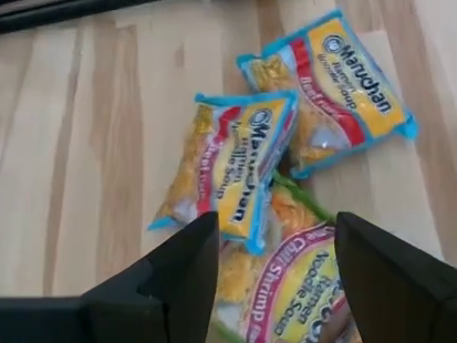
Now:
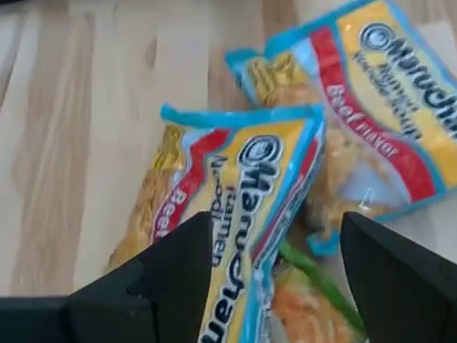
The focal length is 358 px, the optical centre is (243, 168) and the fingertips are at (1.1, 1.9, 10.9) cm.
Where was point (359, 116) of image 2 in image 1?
[319, 96]
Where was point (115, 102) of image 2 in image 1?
[158, 90]
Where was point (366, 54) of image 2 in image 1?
[326, 56]
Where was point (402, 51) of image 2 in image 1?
[348, 53]
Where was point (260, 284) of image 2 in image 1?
[263, 189]
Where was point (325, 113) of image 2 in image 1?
[299, 94]
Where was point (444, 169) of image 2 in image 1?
[370, 127]
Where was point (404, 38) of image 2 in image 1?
[350, 44]
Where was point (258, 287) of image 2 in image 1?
[262, 190]
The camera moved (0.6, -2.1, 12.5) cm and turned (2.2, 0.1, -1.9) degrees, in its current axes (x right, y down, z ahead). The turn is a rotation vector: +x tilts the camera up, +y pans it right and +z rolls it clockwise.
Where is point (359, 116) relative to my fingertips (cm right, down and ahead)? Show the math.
Match in image 1: (319, 96)
Lens distortion: small
With the camera's turn undone = (319, 96) rotated by (-2.2, -0.1, 1.9) degrees = (320, 113)
Disparity in x = 320 − 359 = -39 px
Pixels from centre = 320 − 243 = 77 px
Depth = (focal length × move right − pixels from centre × move ahead) / disparity = (358 × 0.6 − 77 × 12.5) / (-39) = (214.8 − 962.5) / (-39) = -747.7 / (-39) = 19.2 cm
Right of the camera = (x − centre x) × depth / focal length = (359 − 243) × 19.2 / 358 = 6.2 cm
Down from the camera = (y − centre y) × depth / focal length = (116 − 168) × 19.2 / 358 = -2.8 cm
Offset = (right, down, depth) − fingertips = (6.2, -2.8, 19.2) − (1.1, 1.9, 10.9) = (5.1, -4.7, 8.3) cm
Would closing now pinch that exact spot? no
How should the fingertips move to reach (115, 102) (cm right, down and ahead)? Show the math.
Match in image 1: (158, 90)
Lens distortion: small
With the camera's turn undone = (158, 90) rotated by (-2.2, -0.1, 1.9) degrees = (160, 101)
Disparity in x = 160 − 115 = 45 px
Pixels from centre = 160 − 243 = -83 px
Depth = (focal length × move right − pixels from centre × move ahead) / disparity = (358 × 0.6 − (-83) × 12.5) / 45 = (214.8 − (-1037.5)) / 45 = 1252.3 / 45 = 27.8 cm
Right of the camera = (x − centre x) × depth / focal length = (115 − 243) × 27.8 / 358 = -9.9 cm
Down from the camera = (y − centre y) × depth / focal length = (102 − 168) × 27.8 / 358 = -5.1 cm
Offset = (right, down, depth) − fingertips = (-9.9, -5.1, 27.8) − (1.1, 1.9, 10.9) = (-11.0, -7.0, 16.9) cm
Would closing now pinch that exact spot? no
